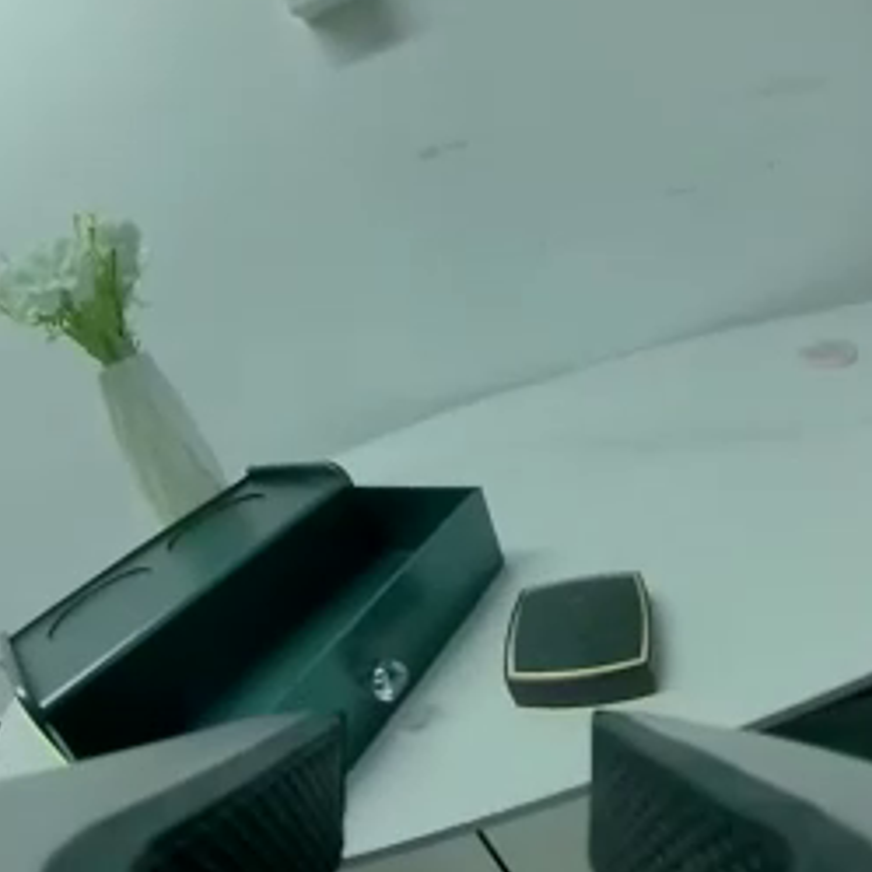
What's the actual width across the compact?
The width of the compact is 6.3 cm.
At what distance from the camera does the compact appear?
The compact appears at a camera distance of 22.2 cm.
